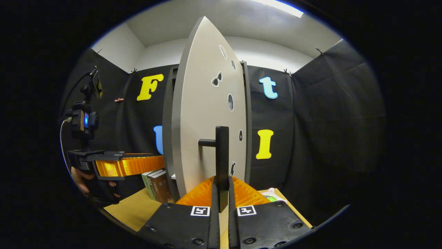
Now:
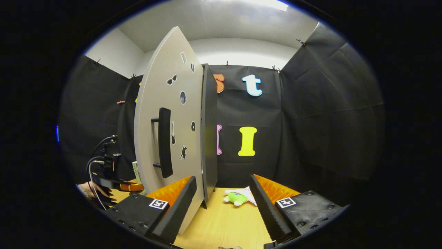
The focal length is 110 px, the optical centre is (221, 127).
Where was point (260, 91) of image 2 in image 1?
[276, 94]
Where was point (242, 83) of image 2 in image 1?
[259, 85]
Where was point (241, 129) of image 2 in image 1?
[259, 132]
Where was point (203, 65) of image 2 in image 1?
[241, 63]
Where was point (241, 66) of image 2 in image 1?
[256, 67]
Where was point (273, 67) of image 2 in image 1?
[285, 70]
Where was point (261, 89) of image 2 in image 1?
[277, 91]
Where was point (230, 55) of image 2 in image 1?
[241, 54]
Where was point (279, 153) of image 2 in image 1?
[291, 154]
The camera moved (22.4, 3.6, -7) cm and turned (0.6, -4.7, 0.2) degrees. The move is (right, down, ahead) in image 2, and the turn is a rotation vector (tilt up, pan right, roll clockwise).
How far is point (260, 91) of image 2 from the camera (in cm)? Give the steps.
Match in image 1: (276, 94)
Lens distortion: too large to triangulate
Estimated depth ≈ 95.3 cm
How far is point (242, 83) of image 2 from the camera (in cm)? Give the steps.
Match in image 1: (259, 85)
Lens distortion: too large to triangulate
Estimated depth ≈ 96.8 cm
